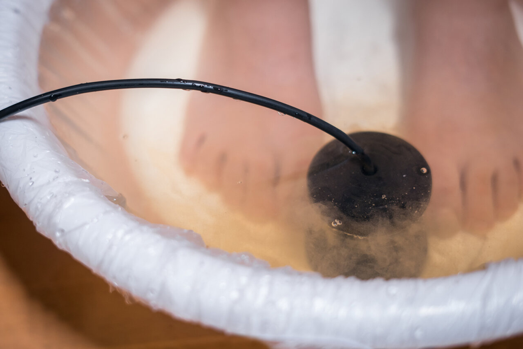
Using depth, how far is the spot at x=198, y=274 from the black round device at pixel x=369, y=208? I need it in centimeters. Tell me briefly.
~11.2cm
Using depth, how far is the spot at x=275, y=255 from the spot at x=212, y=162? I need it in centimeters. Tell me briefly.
~7.0cm
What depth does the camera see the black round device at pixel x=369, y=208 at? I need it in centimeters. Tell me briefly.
30.4cm.
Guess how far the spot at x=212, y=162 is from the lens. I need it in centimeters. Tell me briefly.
It's 34.4cm away.
